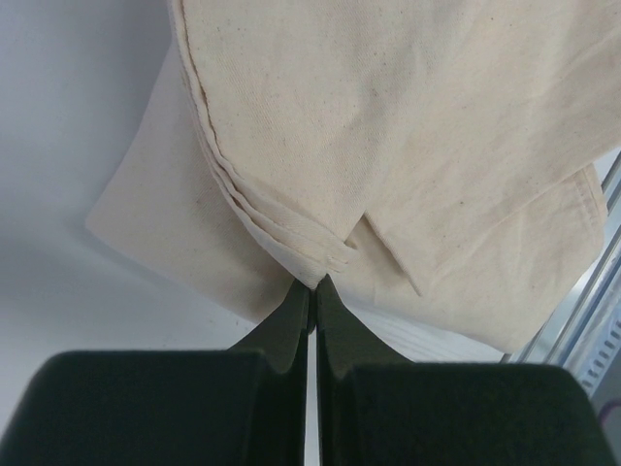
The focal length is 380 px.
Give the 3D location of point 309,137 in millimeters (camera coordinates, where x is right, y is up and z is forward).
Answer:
(-3, 36, 138)

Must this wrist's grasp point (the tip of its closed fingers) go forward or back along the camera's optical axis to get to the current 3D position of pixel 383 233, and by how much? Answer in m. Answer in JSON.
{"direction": "forward", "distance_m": 0.029}

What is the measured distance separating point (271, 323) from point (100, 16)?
16.5 centimetres

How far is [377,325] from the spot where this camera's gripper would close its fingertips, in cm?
12.5

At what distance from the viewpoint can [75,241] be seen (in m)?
0.18

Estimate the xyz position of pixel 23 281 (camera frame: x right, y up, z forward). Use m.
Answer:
(-0.140, -0.022, 0.179)

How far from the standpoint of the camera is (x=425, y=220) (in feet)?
0.62

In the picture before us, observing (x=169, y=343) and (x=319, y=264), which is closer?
(x=319, y=264)

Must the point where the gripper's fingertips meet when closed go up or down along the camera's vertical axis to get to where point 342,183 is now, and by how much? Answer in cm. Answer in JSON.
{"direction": "up", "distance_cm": 4.1}

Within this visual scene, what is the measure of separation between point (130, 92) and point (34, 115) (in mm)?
42

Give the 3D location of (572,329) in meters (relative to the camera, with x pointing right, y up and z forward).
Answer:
(0.230, -0.084, 0.336)

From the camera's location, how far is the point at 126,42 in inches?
6.85

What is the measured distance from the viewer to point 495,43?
0.617 ft

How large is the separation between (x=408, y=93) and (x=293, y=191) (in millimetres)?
61

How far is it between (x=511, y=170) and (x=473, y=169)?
1.05 inches

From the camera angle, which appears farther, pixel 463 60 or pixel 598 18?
pixel 598 18

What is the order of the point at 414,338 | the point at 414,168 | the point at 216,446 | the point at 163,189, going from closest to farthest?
the point at 216,446 → the point at 163,189 → the point at 414,168 → the point at 414,338

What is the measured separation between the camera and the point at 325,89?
13.9 cm

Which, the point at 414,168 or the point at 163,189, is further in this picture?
the point at 414,168

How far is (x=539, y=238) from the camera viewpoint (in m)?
0.22

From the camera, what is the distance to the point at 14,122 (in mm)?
166

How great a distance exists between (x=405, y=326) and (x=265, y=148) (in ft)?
0.60

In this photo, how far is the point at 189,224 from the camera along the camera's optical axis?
6.33 inches

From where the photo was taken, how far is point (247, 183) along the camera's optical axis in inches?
5.00

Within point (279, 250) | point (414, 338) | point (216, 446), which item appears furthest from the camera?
point (414, 338)

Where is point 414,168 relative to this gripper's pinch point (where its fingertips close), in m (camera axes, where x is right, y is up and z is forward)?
(0.049, 0.053, 0.035)

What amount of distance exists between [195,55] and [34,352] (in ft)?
0.55
